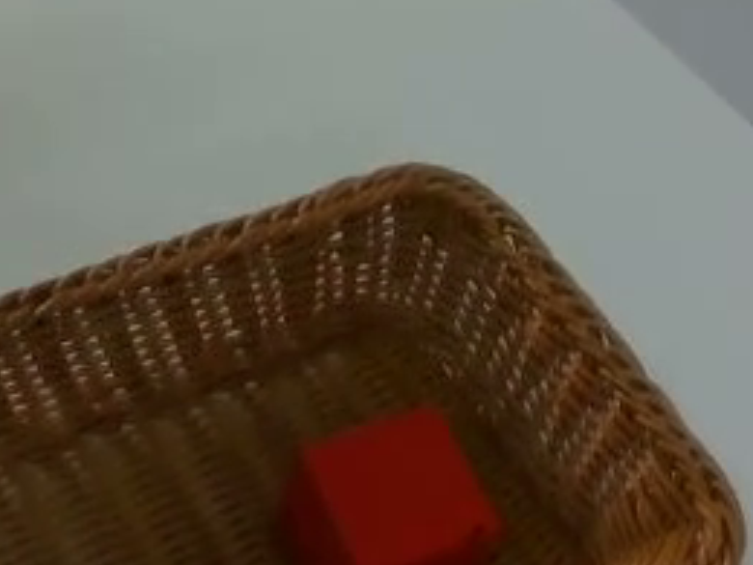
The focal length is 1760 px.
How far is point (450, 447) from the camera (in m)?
0.569
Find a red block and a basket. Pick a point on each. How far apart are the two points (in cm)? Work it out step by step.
Red block: at (386, 517), depth ≈ 55.0 cm
Basket: at (1, 508), depth ≈ 60.1 cm
Gap across the image ≈ 12.5 cm
Depth gap = 60.1 - 55.0 = 5.1 cm
Straight-line distance = √(gap across the image² + depth gap²) = √(12.5² + 5.1²) = 13.5 cm
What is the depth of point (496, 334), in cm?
63.9
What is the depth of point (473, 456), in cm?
63.6
